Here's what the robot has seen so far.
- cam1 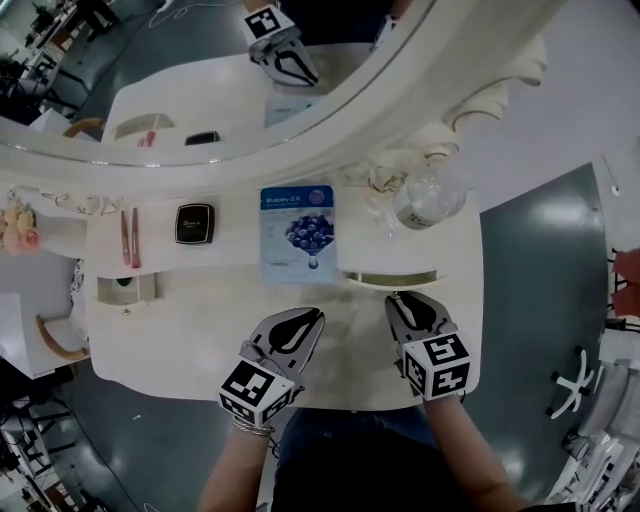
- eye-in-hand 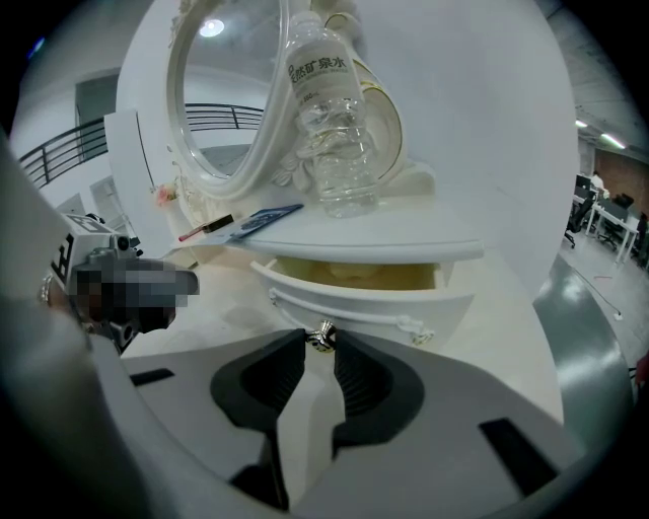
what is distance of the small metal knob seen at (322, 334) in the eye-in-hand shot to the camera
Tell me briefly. It's 102 millimetres away.
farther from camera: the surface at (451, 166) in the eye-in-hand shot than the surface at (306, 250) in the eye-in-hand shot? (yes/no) Yes
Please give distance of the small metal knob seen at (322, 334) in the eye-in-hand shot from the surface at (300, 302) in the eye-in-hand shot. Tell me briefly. Best guess: 32 millimetres.
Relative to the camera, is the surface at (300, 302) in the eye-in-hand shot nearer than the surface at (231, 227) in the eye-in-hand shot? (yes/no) Yes
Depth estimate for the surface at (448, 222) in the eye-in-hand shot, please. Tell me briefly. Its depth is about 97 millimetres.
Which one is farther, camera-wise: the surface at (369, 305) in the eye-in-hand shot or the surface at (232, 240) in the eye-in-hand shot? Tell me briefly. The surface at (232, 240) in the eye-in-hand shot is further away.
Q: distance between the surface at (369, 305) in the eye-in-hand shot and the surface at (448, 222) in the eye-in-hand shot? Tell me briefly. That's roughly 88 millimetres.
